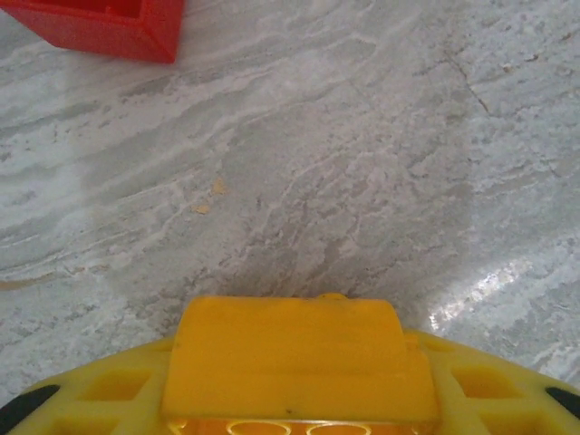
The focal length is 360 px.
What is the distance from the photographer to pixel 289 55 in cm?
9.5

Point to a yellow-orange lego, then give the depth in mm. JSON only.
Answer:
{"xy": [298, 356], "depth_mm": 63}

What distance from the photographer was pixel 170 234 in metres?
0.095

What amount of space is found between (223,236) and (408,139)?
0.184 ft

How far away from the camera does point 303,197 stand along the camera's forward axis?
0.095m

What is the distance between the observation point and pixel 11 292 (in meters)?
0.095

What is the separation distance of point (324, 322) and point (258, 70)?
6.7cm

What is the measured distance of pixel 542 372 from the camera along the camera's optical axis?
96 mm

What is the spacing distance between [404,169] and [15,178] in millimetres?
105

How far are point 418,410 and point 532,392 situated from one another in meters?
0.020

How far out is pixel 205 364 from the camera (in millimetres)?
62

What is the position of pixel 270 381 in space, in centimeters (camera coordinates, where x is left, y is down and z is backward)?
(0.4, 2.8, -6.1)

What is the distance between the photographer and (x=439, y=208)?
0.096 m

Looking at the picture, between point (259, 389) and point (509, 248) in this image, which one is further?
point (509, 248)

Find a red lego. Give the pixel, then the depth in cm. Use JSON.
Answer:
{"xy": [95, 25], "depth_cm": 7.4}

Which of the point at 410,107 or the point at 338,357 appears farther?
the point at 410,107

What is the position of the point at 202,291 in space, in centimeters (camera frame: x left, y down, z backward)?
(2.5, 2.0, -9.5)

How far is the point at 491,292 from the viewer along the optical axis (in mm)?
96
